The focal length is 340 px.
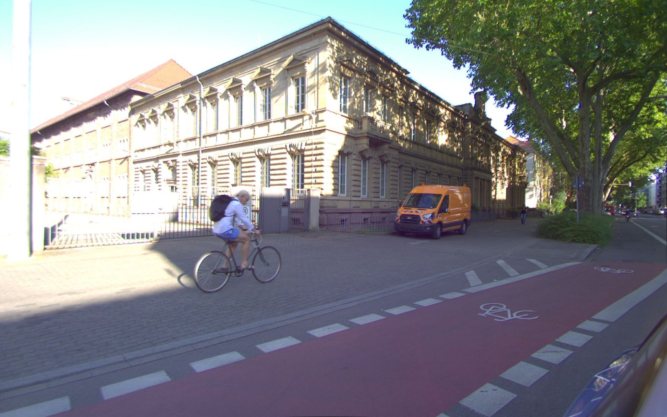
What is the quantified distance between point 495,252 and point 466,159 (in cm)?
2528

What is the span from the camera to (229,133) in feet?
74.8

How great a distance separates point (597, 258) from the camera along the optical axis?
1066 cm

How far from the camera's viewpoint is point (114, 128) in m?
35.7

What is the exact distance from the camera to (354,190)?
64.1 feet

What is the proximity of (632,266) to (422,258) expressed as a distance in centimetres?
524

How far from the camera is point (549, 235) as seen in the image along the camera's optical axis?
16966 millimetres

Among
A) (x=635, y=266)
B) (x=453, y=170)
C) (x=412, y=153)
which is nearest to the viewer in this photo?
(x=635, y=266)

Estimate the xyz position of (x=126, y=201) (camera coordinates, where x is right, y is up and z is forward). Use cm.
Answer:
(-633, 9, 1077)

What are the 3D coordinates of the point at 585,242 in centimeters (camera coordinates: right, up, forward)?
(1072, -151, 1444)

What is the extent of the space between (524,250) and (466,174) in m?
23.9

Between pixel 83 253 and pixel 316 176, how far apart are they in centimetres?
1100

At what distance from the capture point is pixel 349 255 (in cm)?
1009

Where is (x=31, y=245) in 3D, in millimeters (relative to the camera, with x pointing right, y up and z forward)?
(-7621, -999, 8834)

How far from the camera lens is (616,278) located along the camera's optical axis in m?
7.38

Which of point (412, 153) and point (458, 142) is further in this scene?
point (458, 142)

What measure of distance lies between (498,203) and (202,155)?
37863 millimetres

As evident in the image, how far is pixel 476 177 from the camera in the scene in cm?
3633

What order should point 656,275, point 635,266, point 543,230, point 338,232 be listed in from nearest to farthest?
point 656,275
point 635,266
point 338,232
point 543,230

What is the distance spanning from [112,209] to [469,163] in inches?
1262

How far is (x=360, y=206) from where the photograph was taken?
19.9 metres

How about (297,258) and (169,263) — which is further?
(297,258)

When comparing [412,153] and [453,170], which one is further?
[453,170]
